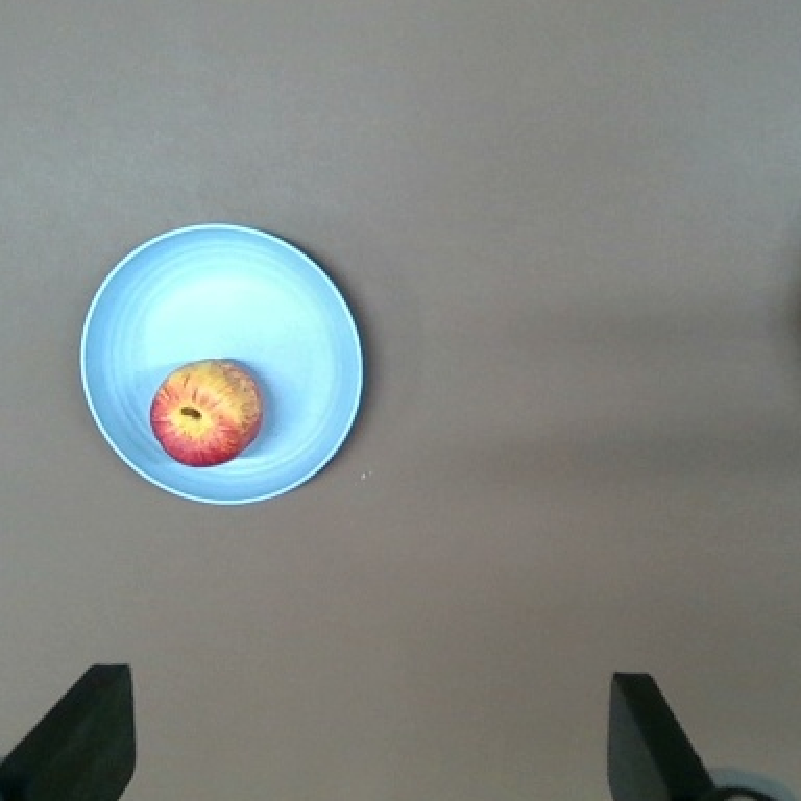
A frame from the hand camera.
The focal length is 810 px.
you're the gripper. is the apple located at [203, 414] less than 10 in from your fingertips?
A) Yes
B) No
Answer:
B
